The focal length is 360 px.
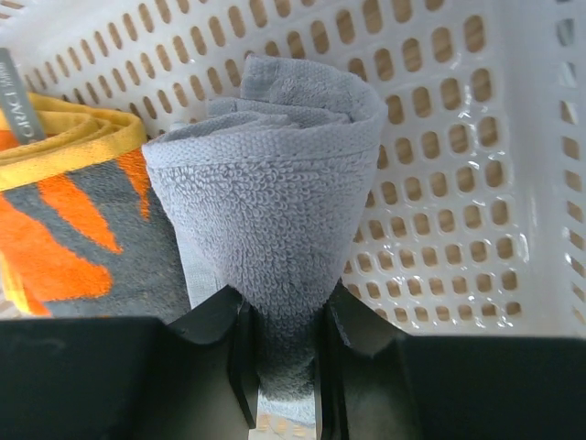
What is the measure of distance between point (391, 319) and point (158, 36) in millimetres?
167

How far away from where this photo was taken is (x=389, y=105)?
13.2cm

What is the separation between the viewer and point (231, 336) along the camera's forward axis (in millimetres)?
65

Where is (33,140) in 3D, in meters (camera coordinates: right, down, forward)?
(-0.122, -0.037, 0.166)

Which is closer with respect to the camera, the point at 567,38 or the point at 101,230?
the point at 567,38

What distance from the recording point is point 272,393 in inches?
4.28

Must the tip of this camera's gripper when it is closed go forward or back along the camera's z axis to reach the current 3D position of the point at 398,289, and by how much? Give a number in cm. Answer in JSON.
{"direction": "forward", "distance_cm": 1.9}

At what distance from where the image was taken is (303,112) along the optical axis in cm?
11.2

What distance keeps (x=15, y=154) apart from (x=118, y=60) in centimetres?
6.0

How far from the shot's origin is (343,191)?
0.091m

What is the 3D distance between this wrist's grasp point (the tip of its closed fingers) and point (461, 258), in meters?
0.073

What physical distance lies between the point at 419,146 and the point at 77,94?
16.6 cm

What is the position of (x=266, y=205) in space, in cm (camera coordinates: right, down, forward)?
(-0.7, -0.3, 8.6)

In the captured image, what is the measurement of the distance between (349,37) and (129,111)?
4.34 inches

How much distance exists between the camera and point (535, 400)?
0.099ft

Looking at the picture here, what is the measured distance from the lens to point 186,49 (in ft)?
0.486

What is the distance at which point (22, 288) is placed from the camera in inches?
8.08

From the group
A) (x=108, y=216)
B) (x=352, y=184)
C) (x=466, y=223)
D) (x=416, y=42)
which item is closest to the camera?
(x=352, y=184)

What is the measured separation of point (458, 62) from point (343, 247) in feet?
0.245

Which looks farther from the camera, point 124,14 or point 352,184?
point 124,14

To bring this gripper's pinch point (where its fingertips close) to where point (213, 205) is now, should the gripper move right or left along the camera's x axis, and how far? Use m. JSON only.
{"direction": "left", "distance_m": 0.017}

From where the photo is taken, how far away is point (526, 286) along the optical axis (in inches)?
5.75

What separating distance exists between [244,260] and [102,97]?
0.439ft

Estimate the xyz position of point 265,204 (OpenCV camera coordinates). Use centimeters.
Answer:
(-0.7, -0.4, 8.6)

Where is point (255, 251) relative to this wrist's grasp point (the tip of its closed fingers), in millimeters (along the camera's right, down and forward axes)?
(-7, -10, -57)

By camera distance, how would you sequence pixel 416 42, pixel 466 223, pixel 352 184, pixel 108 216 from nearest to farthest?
pixel 352 184 → pixel 416 42 → pixel 466 223 → pixel 108 216
